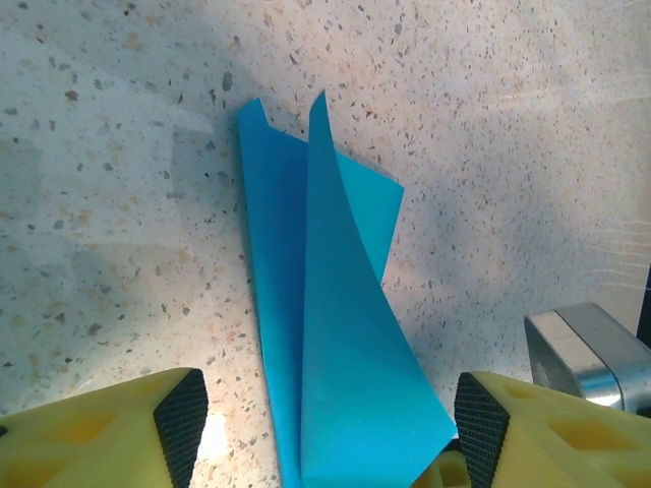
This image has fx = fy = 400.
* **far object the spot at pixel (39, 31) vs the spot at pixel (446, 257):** The spot at pixel (446, 257)
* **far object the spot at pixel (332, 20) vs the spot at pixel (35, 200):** The spot at pixel (332, 20)
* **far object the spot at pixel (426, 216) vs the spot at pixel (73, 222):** The spot at pixel (426, 216)
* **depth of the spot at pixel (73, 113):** 9.3cm
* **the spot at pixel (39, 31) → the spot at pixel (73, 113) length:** 1.8cm
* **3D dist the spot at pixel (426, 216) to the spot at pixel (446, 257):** 3.0cm
